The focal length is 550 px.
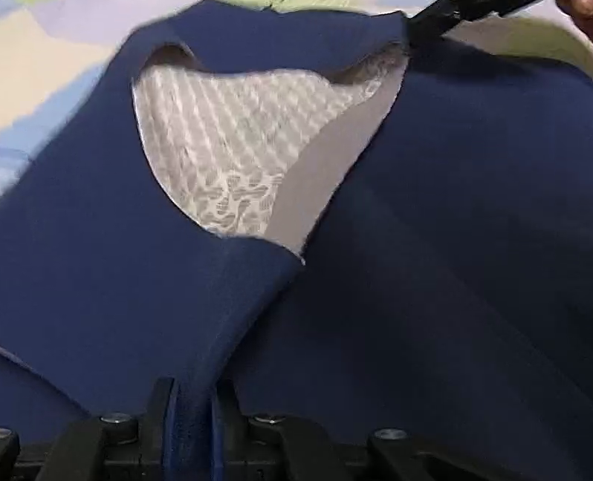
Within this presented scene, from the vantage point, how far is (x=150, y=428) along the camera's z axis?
103 mm

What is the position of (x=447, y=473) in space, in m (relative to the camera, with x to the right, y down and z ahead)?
(0.027, 0.038, 0.084)

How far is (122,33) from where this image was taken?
0.471m

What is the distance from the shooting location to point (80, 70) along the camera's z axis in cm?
41.1

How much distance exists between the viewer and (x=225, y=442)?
10.1 centimetres

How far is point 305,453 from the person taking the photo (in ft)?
0.287

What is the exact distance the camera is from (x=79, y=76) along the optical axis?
0.401 m

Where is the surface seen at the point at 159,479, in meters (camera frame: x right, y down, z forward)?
(-0.024, 0.044, 0.091)

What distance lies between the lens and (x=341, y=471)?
81 mm

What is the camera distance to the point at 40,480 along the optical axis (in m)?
0.070

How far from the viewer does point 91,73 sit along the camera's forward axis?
1.320 feet

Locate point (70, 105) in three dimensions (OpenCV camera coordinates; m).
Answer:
(-0.159, -0.099, 0.358)
